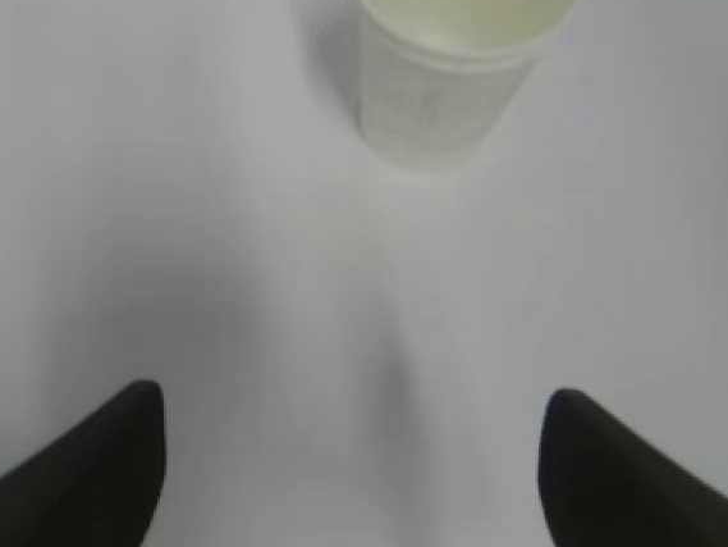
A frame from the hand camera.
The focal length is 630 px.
Seen from the camera, which is farther off, the spot at (351, 464) or the spot at (76, 113)? spot at (76, 113)
From this vantage point, how far off is the spot at (484, 205) (centimeters)? 24.5
Is the spot at (271, 468) at less than 9cm from the camera? Write 1 for yes and 0 for no. 0
please estimate depth for the spot at (200, 277)
(in centimeters) 22.7
Depth estimate for the spot at (207, 481), please. (in centimeters) 20.4
Please estimate how far the spot at (271, 468) lies from the spot at (207, 481). (in centimeters) 2.1
